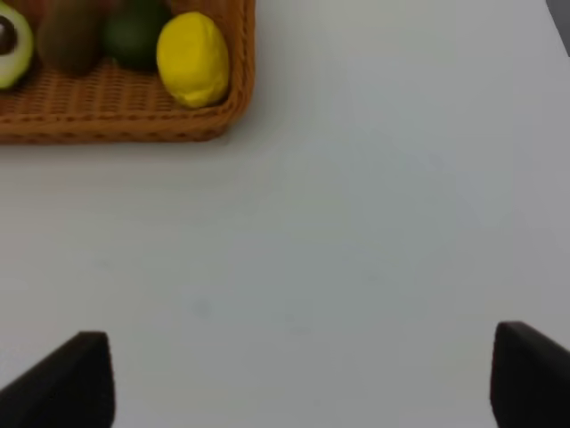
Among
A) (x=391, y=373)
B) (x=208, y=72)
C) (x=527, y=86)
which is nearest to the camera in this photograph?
(x=391, y=373)

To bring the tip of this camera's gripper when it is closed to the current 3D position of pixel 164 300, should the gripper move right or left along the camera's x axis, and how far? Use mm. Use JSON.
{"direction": "left", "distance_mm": 98}

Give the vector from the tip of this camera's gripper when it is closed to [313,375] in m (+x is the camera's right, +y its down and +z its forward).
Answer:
(0.017, 0.085, 0.273)

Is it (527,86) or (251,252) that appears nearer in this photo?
(251,252)

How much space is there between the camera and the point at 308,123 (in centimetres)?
49.0

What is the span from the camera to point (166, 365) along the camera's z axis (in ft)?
1.31

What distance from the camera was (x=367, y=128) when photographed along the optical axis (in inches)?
19.14

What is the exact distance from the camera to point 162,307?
1.375 ft

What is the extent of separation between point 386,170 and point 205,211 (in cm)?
16.1

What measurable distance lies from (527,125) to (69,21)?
1.354 ft

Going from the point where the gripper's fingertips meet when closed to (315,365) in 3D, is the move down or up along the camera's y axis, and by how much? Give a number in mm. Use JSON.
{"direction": "down", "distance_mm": 78}

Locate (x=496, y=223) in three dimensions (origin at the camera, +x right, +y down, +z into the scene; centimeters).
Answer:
(17.4, 0.5, 44.2)

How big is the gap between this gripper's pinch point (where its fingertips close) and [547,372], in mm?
48

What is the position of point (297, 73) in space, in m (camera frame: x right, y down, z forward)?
(0.013, -0.138, 0.515)

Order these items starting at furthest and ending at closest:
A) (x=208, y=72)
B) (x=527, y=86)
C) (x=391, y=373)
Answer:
1. (x=527, y=86)
2. (x=208, y=72)
3. (x=391, y=373)

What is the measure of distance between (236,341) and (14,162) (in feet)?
0.85

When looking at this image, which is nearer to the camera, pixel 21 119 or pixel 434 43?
pixel 21 119

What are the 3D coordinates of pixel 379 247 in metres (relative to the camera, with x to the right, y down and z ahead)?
(0.079, 0.024, 0.435)

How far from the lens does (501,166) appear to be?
465 mm

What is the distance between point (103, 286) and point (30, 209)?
0.329 feet

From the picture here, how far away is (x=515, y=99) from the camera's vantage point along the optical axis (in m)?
0.49

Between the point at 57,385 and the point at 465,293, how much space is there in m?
0.37

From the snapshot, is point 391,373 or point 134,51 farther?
point 134,51

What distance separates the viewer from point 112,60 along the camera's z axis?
493 millimetres

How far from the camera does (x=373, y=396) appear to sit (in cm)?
38.5

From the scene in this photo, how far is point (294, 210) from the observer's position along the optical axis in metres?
0.45

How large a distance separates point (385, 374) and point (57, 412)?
328 millimetres
